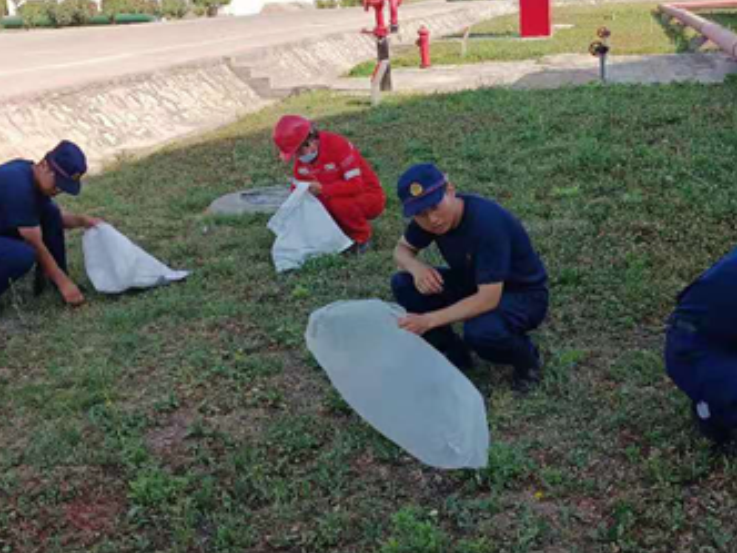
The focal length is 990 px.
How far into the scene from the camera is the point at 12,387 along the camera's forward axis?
14.7 ft

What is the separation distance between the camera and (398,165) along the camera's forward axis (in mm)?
8427

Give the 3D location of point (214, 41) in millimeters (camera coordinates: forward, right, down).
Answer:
(21921, -3401, -5219)

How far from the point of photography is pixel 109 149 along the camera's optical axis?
11476 millimetres

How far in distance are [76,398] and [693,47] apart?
15.4 m

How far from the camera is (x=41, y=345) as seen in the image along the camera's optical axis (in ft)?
16.5

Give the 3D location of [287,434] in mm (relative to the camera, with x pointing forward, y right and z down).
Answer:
(3756, -299, 587)

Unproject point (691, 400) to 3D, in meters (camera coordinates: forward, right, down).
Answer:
(3.50, 1.16, 0.45)

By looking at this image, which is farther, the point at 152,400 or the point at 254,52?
the point at 254,52

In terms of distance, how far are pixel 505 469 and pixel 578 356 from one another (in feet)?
3.18

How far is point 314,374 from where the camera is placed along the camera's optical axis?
4.34 meters

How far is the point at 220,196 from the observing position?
7944mm

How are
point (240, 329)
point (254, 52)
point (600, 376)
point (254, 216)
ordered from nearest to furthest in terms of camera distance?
point (600, 376)
point (240, 329)
point (254, 216)
point (254, 52)

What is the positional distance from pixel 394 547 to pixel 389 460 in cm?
64

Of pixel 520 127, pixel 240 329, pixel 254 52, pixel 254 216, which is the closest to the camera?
pixel 240 329

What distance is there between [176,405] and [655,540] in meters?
2.06

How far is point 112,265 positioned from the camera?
18.3ft

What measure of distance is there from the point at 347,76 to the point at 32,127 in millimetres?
8053

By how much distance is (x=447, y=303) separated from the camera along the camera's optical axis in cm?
420

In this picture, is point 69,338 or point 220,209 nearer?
point 69,338

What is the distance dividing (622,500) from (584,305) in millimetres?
1764

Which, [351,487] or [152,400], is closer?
[351,487]

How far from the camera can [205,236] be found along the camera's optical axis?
6.75m
